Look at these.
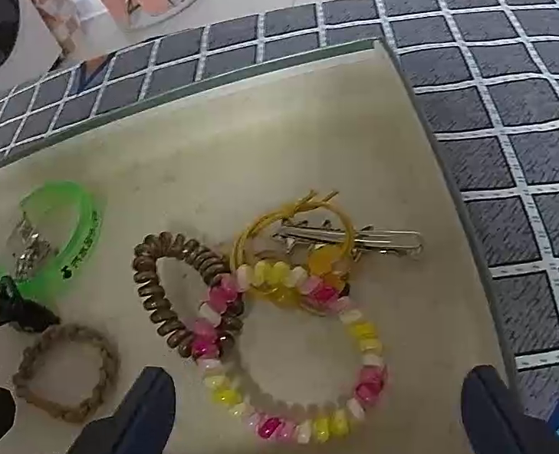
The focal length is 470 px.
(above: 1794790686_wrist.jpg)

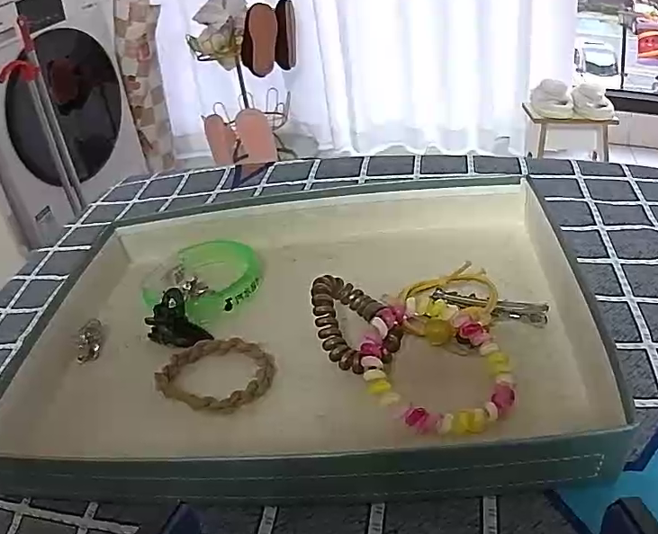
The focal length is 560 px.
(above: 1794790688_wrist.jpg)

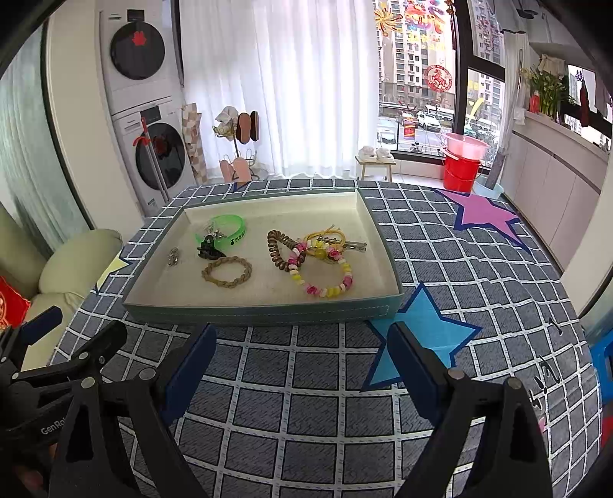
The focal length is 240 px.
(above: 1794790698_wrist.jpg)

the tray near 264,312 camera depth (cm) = 19.8
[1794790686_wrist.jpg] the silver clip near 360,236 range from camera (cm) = 18.9
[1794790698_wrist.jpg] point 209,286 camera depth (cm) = 25.6
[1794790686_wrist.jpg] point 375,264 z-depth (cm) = 18.9
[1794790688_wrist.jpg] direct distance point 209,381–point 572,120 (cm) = 155.6
